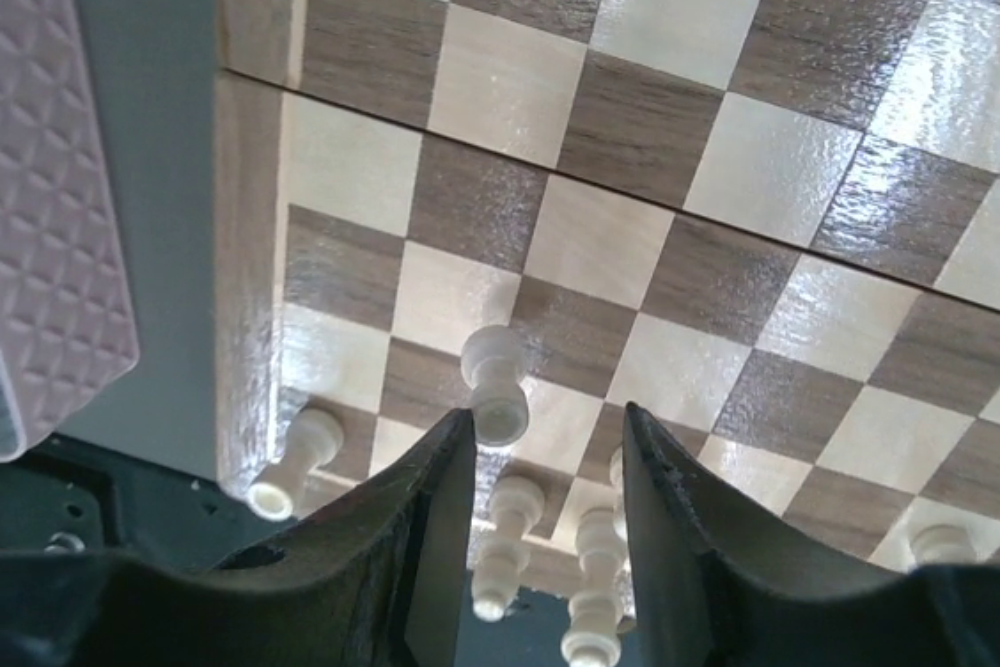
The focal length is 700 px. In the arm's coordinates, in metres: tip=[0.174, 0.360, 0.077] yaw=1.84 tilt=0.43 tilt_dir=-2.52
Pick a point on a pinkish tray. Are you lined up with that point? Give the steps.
Pinkish tray: pixel (68, 337)
Spot straight below the gripper: (574, 339)
Error right in the picture: about -0.150 m
Error up in the picture: about -0.010 m
Picture right, in the arm's axes = (cos(yaw), sin(yaw)) = (cos(1.84), sin(1.84)) = (-0.266, 0.964)
Picture up, in the arm's axes = (-sin(yaw), cos(yaw)) = (-0.964, -0.266)
Move = error right * picture right + error up * picture up = -0.150 * (-0.266, 0.964) + (-0.010) * (-0.964, -0.266) = (0.050, -0.142) m
New position = tip + move = (0.174, 0.360) + (0.050, -0.142) = (0.224, 0.218) m
Distance to move = sqrt(0.050^2 + (-0.142)^2) = 0.151 m
Lined up (within 0.02 m)? 0.151 >= 0.02, so no
